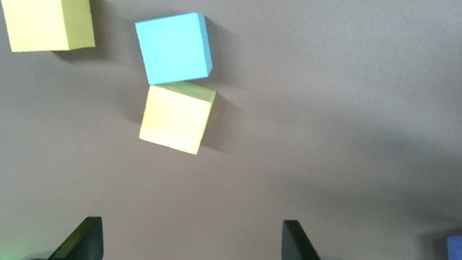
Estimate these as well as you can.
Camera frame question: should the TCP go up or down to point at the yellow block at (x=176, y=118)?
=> Up
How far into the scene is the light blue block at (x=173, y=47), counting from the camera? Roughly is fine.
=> Approximately 29 cm
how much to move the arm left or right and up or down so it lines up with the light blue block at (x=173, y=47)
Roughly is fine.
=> Left 3 cm, up 12 cm
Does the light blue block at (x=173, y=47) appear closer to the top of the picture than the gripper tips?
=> Yes
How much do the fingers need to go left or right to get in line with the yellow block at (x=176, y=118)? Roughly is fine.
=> Left 3 cm
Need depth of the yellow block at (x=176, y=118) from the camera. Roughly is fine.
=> Approximately 31 cm
